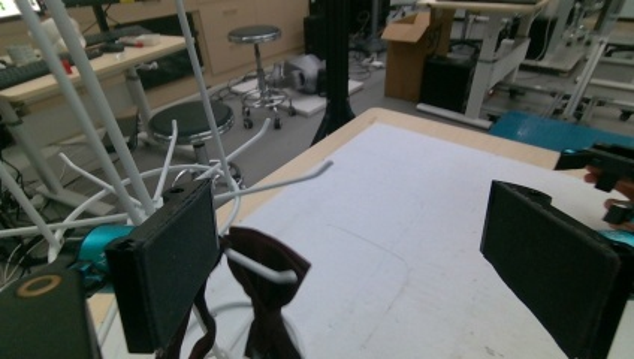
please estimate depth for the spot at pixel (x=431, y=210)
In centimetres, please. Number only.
48.3
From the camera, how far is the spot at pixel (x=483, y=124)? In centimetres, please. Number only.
203.0
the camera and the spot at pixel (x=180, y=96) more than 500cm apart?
no
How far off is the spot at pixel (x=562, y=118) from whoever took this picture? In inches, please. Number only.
76.6
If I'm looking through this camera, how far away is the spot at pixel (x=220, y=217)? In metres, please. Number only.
0.504
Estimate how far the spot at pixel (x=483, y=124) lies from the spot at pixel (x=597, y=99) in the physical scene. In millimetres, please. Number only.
684
